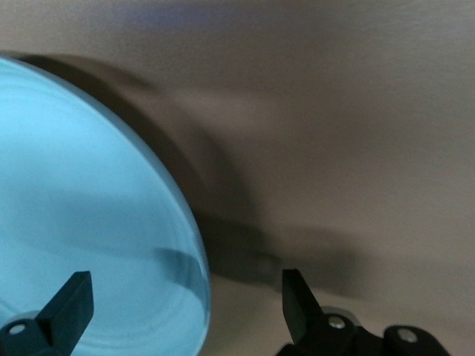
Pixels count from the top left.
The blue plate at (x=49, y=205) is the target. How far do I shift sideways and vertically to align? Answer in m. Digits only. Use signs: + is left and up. (+0.077, +0.031)
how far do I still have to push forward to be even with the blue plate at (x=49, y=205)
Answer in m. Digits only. 0.018
